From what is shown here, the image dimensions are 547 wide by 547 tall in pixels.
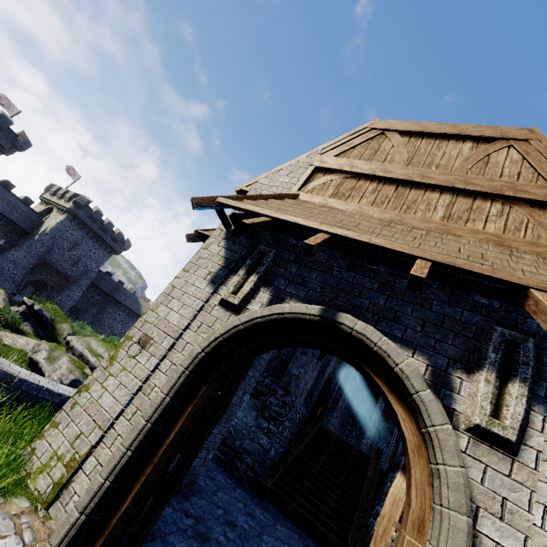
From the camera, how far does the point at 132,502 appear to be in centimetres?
336

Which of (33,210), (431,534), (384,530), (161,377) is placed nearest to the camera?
(431,534)

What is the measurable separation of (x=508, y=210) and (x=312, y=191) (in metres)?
3.33

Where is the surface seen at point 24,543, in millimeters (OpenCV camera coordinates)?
(-2637, 2854, 2895)

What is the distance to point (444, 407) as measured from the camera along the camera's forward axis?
3.08 meters

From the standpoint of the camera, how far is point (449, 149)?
5.52 metres

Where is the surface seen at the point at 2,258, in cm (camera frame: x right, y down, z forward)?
(-3649, -201, 3678)

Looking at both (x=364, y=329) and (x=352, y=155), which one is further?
(x=352, y=155)

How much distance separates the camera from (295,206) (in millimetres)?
5035

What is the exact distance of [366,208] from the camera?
5004 millimetres

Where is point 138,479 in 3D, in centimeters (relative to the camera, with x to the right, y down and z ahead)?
(-170, 258, 343)

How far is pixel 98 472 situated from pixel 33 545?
0.77 m

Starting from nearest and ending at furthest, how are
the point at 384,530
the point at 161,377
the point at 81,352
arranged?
the point at 384,530, the point at 161,377, the point at 81,352

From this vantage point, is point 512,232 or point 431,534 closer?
point 431,534

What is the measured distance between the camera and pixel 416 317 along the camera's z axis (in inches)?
146

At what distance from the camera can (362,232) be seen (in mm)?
3988

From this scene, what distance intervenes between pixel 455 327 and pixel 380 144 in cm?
445

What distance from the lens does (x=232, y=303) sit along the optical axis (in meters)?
4.41

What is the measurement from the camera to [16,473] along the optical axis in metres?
3.68

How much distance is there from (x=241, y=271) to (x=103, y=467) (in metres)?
3.15

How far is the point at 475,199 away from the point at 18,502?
779 centimetres

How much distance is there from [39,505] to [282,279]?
4.34m
